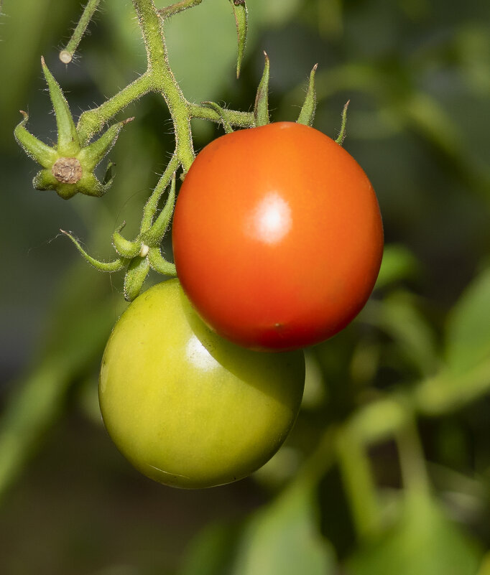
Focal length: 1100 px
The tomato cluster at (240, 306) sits 11.4 inches from the camera.
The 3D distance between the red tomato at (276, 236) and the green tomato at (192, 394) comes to 2.3 inches.
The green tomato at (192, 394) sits 12.5 inches from the camera.
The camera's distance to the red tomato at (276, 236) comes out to 11.2 inches.
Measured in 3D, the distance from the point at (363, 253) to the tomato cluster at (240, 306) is 1.4 inches.
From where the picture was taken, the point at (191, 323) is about 12.7 inches away.
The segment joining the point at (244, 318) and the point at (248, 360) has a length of 1.3 inches.
